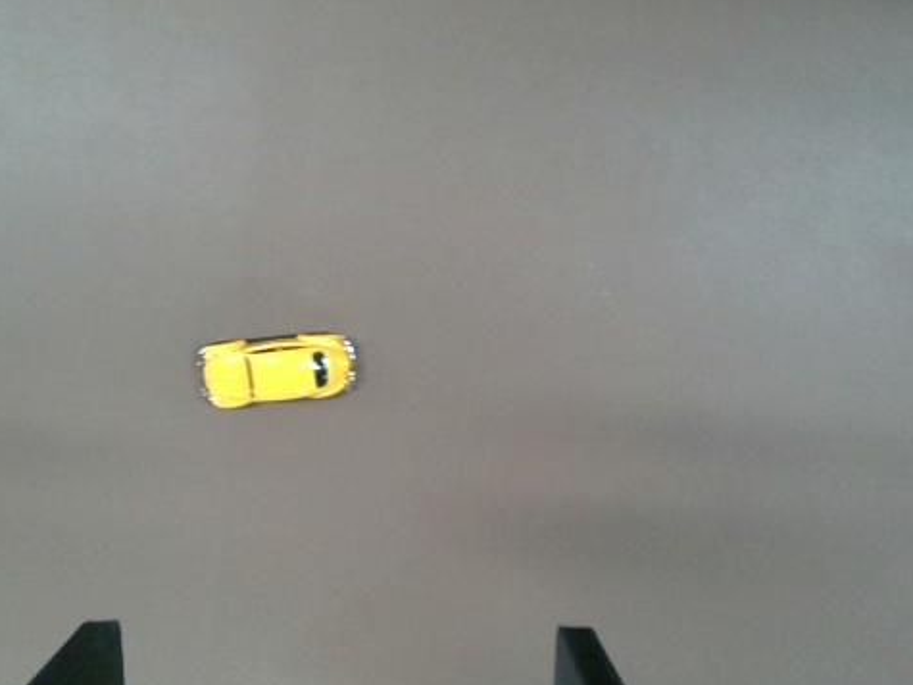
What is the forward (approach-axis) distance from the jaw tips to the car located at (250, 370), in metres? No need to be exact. 0.36
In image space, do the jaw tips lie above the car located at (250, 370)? no
